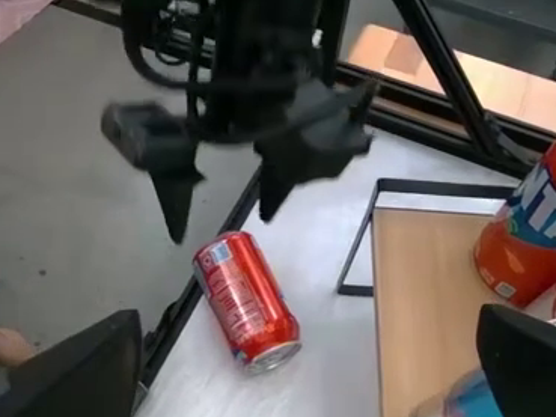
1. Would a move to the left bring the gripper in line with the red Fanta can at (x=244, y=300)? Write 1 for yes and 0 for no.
1
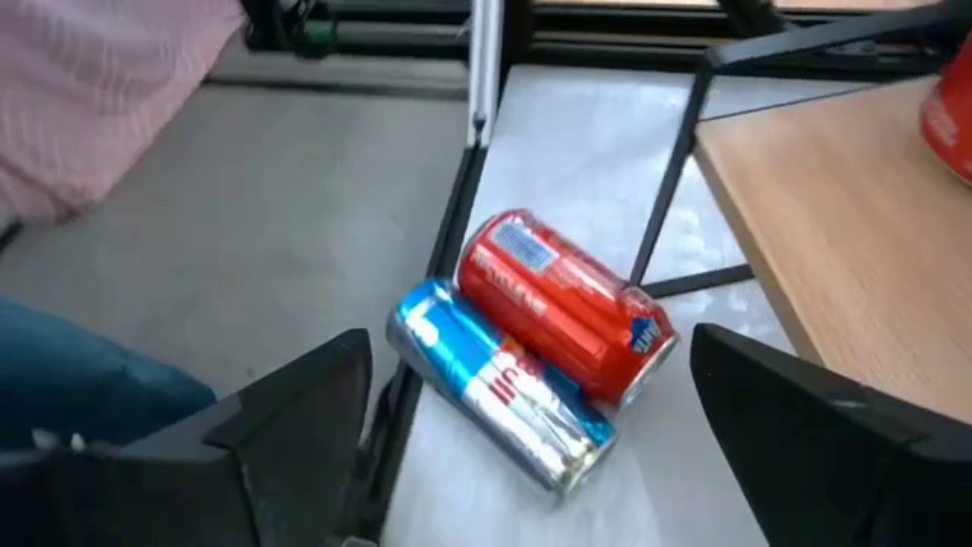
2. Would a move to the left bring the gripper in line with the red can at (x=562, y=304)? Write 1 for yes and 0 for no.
0
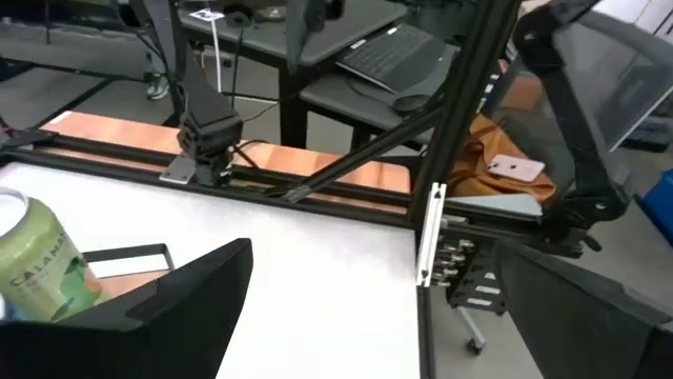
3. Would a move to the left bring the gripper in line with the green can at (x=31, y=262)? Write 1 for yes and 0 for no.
1
